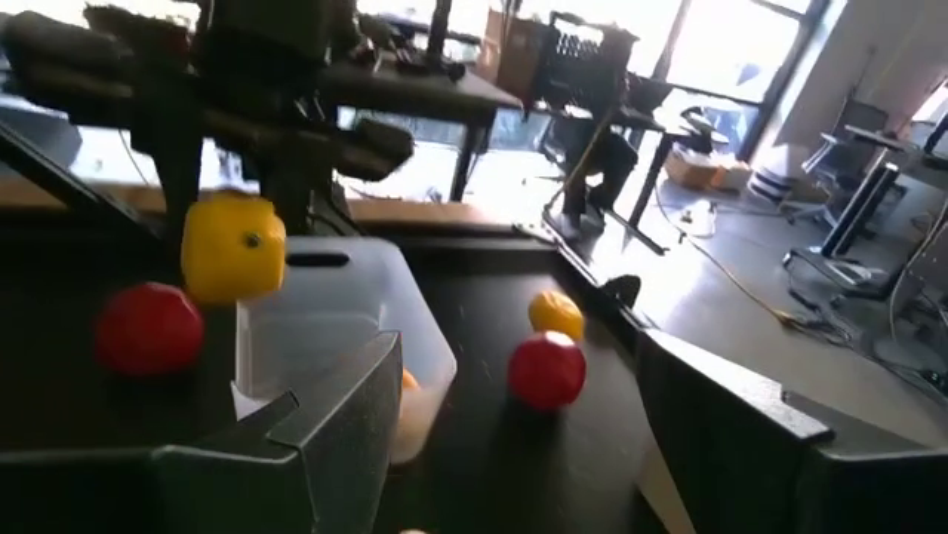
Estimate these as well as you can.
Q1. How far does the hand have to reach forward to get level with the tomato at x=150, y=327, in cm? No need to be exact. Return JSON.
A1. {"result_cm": 20}

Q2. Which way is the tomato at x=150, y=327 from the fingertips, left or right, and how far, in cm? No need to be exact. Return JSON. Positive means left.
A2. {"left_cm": 24}

